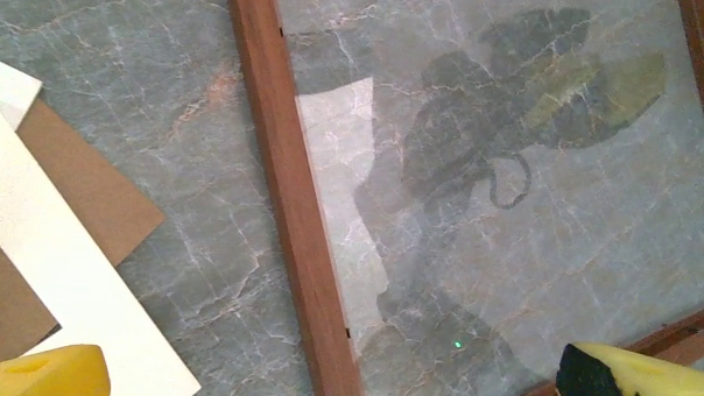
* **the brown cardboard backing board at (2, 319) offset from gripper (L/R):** Left 11.2 cm.
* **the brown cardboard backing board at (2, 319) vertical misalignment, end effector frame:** Down 3.3 cm.
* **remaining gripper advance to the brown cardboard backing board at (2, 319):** 5.1 cm.
